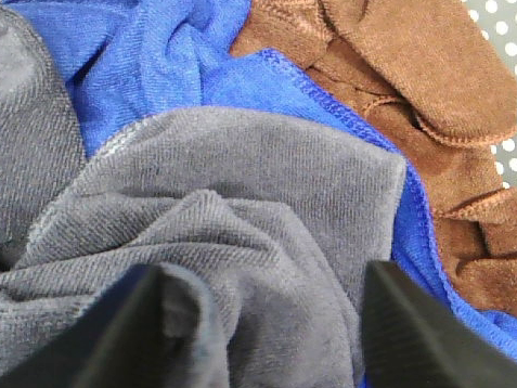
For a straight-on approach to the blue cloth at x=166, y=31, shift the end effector 0.033 meters left and 0.047 meters up.
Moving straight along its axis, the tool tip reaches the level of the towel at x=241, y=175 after 0.082 meters.
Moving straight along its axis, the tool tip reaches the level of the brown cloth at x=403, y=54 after 0.129 meters.
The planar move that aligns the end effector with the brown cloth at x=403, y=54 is 0.064 meters right and 0.033 meters up.
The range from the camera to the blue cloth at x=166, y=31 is 0.196 meters.
